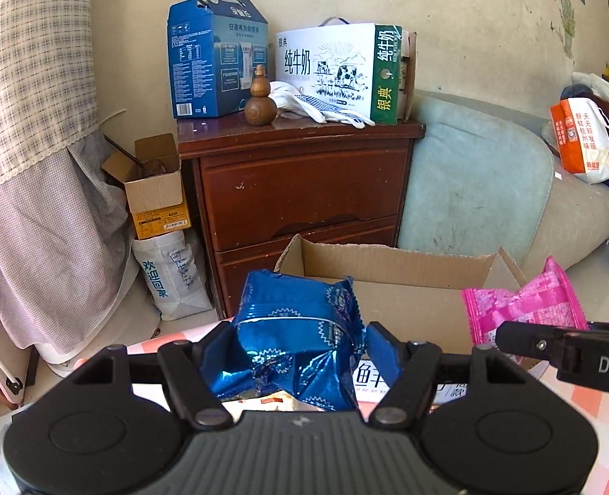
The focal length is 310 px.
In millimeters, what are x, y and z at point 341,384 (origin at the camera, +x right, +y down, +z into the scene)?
(15, 55, 114)

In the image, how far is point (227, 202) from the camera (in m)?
0.52

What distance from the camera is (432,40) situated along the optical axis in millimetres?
856

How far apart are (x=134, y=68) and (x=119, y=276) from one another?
55.2 centimetres

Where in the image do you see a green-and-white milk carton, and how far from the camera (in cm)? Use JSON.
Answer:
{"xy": [341, 70], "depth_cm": 54.0}

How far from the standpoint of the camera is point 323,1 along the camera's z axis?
0.69 metres

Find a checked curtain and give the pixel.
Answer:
(30, 103)

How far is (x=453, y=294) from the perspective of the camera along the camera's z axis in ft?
1.29

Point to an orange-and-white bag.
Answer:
(582, 136)

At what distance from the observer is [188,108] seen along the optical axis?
1.905 feet

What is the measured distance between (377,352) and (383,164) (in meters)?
0.55

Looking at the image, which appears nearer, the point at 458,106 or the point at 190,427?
the point at 190,427

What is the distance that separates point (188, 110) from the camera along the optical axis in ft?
1.92

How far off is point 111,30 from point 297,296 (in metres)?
0.88

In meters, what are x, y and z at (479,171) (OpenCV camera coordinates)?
(0.318, -0.140, 0.476)

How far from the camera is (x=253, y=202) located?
0.54m

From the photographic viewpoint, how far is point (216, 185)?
490 mm

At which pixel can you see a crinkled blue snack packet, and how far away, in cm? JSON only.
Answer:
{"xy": [300, 328], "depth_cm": 12.5}

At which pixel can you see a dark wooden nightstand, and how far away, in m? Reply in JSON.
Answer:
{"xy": [300, 185], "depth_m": 0.553}

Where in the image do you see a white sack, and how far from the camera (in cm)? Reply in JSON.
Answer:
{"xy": [171, 275], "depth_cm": 68.0}

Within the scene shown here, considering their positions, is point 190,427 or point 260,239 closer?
point 190,427

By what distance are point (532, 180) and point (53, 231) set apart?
2.713 feet

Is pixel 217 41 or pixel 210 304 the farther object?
pixel 210 304
